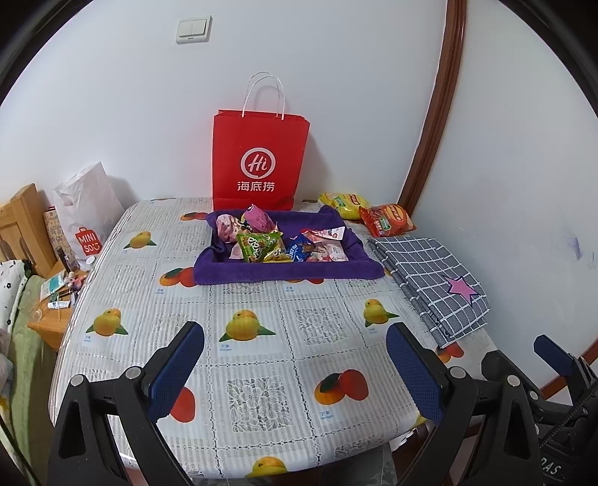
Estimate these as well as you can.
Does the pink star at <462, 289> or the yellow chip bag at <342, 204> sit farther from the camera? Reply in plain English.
Looks like the yellow chip bag.
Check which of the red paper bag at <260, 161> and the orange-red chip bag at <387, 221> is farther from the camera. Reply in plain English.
The orange-red chip bag is more distant.
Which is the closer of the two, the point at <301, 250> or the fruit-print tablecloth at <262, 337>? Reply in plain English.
That would be the fruit-print tablecloth at <262, 337>.
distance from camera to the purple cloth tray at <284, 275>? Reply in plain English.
Depth: 43.7 cm.
